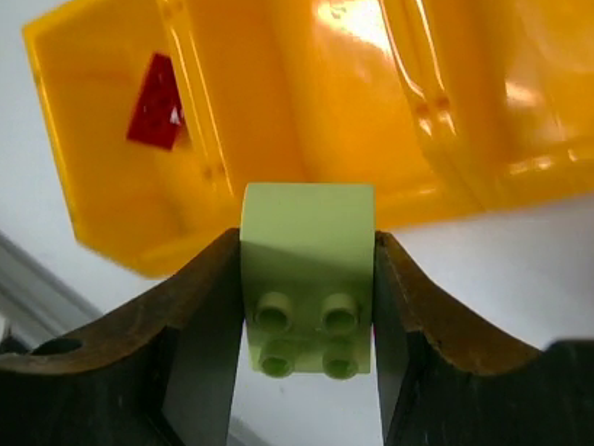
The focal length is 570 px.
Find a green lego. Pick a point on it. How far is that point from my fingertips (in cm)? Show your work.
Where the fingertips would meet: at (308, 245), depth ≈ 14.9 cm
Green lego: at (307, 233), depth ≈ 13.2 cm
Ahead = object depth − fingertip depth = 13.2 − 14.9 = -1.7 cm
Right of the fingertips ≈ 0.0 cm
Down from the fingertips ≈ -0.5 cm
Straight-line distance = √(ahead² + right² + down²) = √((-1.7)² + 0.0² + (-0.5)²) = 1.8 cm
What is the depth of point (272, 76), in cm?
34.4
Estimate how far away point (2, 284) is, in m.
0.54
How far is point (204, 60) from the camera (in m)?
0.29
